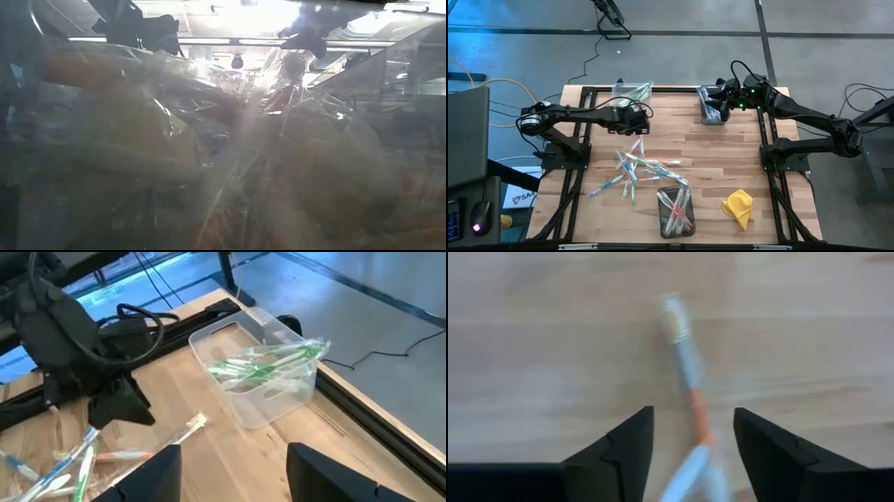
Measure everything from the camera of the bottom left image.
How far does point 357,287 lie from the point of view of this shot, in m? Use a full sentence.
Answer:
In camera coordinates, point 357,287 has a depth of 2.386 m.
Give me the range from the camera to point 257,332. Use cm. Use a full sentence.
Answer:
Along the camera's viewing axis, point 257,332 is 62.0 cm out.
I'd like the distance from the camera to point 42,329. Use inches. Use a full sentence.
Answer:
Measured from the camera, point 42,329 is 11.1 in away.
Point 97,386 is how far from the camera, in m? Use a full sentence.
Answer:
Point 97,386 has a depth from the camera of 0.364 m.
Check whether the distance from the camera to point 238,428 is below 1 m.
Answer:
Yes
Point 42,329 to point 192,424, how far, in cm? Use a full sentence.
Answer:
The real-world distance between point 42,329 and point 192,424 is approximately 28.7 cm.
